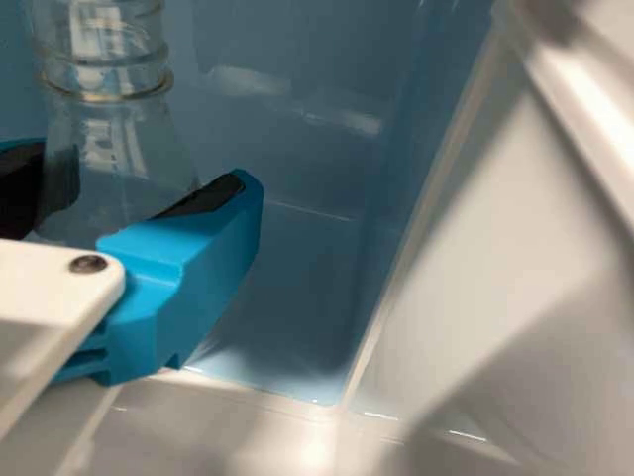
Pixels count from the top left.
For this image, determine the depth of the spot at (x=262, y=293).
21.5 cm
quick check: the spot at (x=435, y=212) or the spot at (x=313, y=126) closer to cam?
the spot at (x=435, y=212)
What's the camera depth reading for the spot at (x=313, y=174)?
25.3 cm
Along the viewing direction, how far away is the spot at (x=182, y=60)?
22.6 cm
